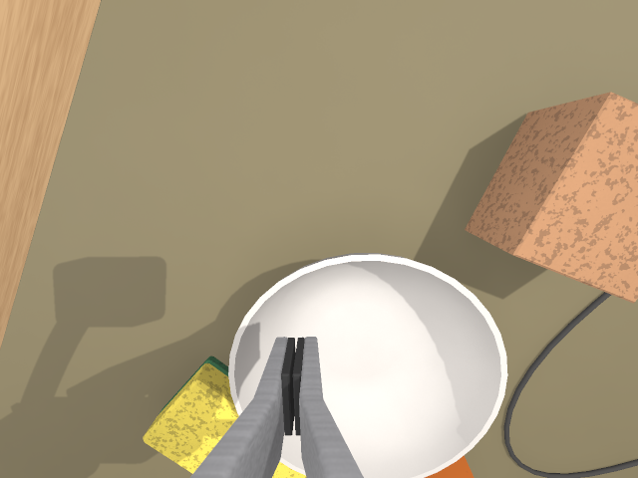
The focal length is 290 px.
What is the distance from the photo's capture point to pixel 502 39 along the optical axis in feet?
0.462

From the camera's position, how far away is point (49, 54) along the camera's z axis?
25.2cm

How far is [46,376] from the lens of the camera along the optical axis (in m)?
0.206

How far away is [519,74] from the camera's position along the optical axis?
14.4 centimetres

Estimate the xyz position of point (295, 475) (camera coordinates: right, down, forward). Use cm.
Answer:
(-1.5, 15.1, 18.6)

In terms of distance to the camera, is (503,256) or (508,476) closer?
(503,256)

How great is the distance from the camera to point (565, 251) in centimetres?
11.9

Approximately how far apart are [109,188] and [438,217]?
18.9 centimetres

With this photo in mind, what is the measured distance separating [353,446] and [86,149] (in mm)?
234

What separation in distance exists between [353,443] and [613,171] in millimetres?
190

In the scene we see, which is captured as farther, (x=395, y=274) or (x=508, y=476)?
(x=508, y=476)

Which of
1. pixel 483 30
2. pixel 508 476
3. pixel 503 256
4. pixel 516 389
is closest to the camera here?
pixel 483 30

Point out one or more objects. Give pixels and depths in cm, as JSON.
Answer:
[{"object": "box", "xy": [570, 194], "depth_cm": 11.3}, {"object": "bowl", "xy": [383, 359], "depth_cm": 18.5}, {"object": "sponge", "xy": [199, 419], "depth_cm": 17.8}]

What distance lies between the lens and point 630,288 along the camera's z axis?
12.2 centimetres

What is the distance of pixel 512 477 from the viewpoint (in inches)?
8.30

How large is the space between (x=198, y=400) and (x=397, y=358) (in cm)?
12.4

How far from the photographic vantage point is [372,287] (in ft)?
0.565

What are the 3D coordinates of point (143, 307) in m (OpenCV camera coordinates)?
(-0.113, 0.044, 0.188)
